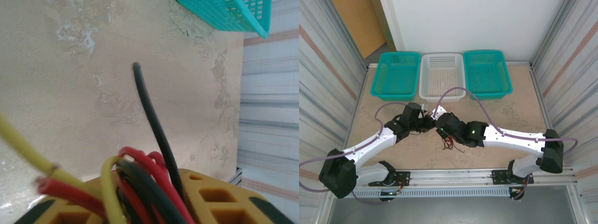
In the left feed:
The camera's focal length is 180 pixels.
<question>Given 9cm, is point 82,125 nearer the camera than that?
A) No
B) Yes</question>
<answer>A</answer>
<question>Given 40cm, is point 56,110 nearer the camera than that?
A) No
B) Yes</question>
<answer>B</answer>
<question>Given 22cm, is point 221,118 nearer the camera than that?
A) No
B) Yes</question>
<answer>A</answer>
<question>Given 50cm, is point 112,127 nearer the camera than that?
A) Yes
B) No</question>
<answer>A</answer>
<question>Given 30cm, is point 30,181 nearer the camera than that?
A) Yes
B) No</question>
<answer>A</answer>
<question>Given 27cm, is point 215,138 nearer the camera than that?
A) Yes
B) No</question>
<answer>B</answer>
